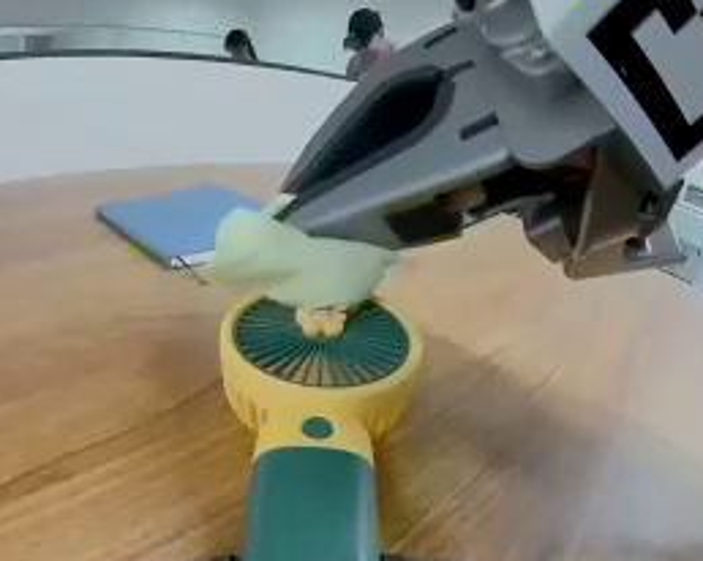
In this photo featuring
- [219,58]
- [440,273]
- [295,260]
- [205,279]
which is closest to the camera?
[295,260]

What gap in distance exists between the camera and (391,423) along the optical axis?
0.419 feet

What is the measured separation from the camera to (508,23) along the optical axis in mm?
115

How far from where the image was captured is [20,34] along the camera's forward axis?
3.72 metres

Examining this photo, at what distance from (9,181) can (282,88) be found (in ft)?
2.10

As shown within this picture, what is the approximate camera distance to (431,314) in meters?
0.29

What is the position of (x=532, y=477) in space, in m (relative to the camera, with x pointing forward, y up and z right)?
(0.155, -0.080, 0.078)

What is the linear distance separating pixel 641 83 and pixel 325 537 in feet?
0.44

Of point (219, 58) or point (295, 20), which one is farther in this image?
point (295, 20)

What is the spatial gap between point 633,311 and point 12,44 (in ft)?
19.80

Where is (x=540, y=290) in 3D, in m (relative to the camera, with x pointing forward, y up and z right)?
(0.394, -0.005, 0.185)

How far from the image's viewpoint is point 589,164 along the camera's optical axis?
0.11m

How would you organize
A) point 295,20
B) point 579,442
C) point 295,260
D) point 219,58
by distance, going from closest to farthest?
1. point 295,260
2. point 579,442
3. point 219,58
4. point 295,20

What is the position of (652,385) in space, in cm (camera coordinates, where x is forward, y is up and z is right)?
(25.4, -6.5, 21.2)

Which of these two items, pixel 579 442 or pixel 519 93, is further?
pixel 579 442

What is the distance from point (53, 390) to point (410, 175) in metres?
0.17

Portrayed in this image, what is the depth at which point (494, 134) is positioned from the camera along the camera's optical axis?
125mm

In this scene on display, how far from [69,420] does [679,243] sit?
274mm

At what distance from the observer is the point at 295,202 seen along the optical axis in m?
0.17

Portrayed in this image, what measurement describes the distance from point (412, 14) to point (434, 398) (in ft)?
18.73

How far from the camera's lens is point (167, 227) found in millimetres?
365

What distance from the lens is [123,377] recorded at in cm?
17.1

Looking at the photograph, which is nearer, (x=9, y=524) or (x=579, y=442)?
(x=9, y=524)
